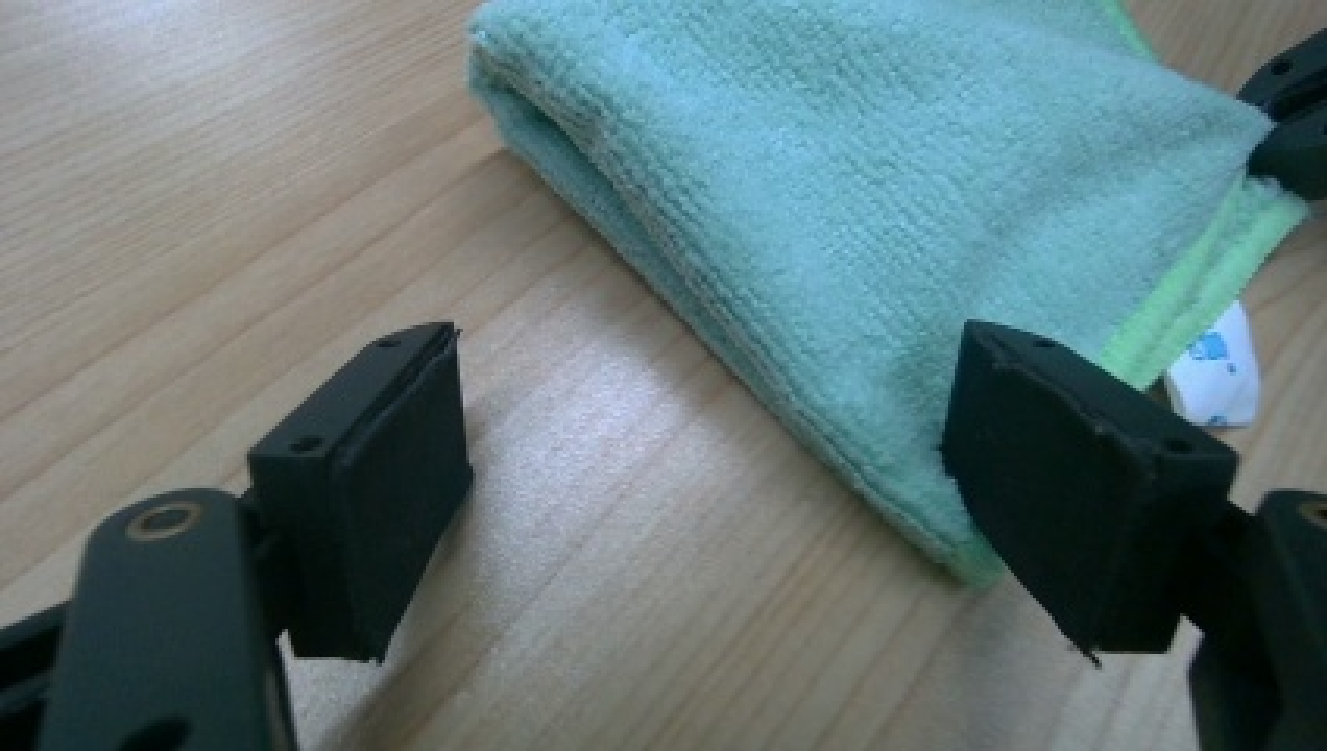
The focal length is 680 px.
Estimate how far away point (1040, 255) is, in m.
0.104
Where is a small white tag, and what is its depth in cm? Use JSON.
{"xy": [1212, 386], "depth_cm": 10.3}
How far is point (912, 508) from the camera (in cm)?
9.1
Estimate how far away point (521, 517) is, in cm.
10.1
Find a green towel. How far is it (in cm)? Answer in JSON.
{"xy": [868, 170], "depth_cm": 10.3}
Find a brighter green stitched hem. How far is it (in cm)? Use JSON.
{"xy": [1259, 214], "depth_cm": 11.9}
